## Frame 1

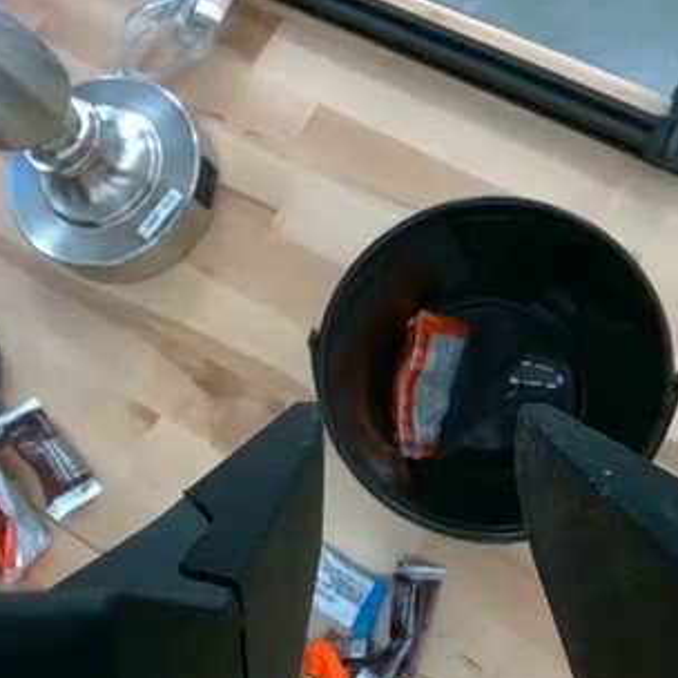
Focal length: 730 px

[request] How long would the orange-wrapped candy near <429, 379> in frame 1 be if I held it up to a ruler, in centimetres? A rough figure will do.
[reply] around 8 cm
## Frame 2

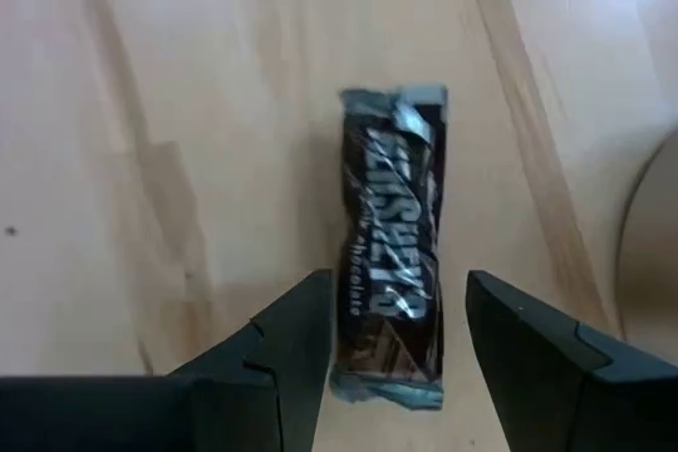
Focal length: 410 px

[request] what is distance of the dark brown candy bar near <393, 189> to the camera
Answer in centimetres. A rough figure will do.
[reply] around 10 cm
